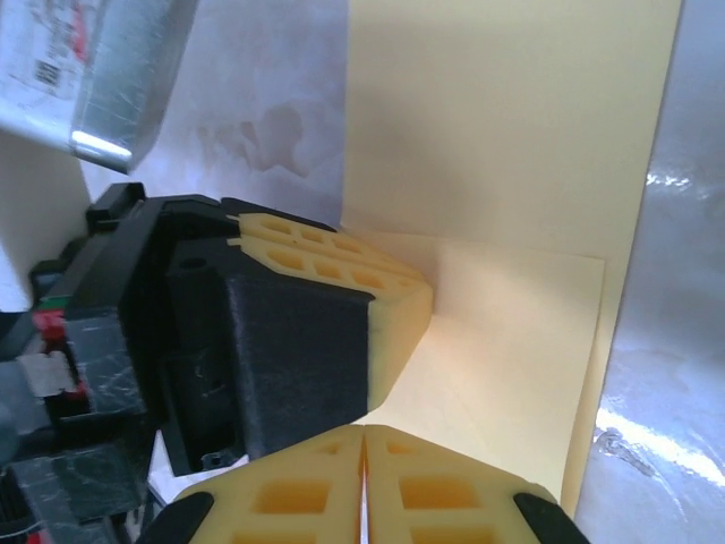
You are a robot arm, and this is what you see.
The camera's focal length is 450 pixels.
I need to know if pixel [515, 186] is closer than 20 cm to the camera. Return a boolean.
True
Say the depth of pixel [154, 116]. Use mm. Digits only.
85
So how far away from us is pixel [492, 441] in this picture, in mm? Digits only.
142
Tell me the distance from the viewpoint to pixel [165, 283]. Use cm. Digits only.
10.6
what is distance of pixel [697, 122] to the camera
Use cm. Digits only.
9.6
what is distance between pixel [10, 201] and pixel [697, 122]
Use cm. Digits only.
15.0
